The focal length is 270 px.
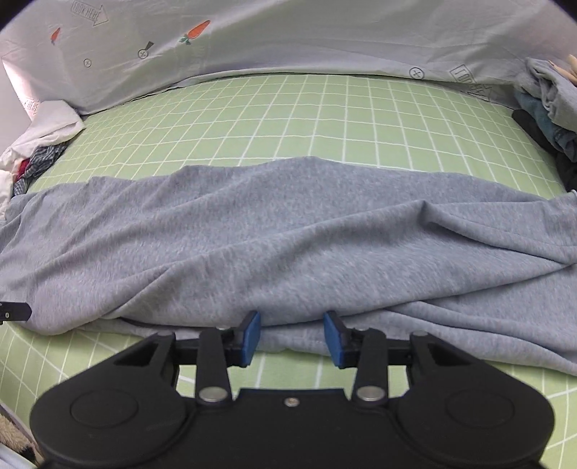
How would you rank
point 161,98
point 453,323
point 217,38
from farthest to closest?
point 161,98 > point 217,38 > point 453,323

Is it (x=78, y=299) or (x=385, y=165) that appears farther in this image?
(x=385, y=165)

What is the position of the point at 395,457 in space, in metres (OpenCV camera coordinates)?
(0.019, 0.039, 0.037)

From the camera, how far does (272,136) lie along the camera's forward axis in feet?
1.05

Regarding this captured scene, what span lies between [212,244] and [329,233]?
0.10m

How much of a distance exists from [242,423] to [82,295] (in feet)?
0.67

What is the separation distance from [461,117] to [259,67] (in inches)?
15.70

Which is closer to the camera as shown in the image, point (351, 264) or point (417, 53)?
point (351, 264)

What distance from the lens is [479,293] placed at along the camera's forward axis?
0.17 m

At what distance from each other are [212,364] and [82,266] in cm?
22.0

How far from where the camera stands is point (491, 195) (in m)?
0.21

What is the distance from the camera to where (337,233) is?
0.19 meters

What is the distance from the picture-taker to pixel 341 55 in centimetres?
42.0

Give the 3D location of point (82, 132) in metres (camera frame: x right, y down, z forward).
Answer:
(-0.519, -0.291, 0.459)

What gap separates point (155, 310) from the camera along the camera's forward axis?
16.8 cm

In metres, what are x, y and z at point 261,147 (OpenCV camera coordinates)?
(-0.039, -0.125, 0.307)

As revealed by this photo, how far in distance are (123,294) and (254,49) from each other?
51.2 cm

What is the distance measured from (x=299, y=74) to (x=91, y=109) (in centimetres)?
60.6

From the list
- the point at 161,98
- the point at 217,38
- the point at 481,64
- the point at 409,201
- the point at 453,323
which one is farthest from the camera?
the point at 161,98

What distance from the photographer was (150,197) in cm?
26.3

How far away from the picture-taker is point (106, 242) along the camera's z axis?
20.5 centimetres

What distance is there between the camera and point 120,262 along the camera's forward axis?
0.20 m
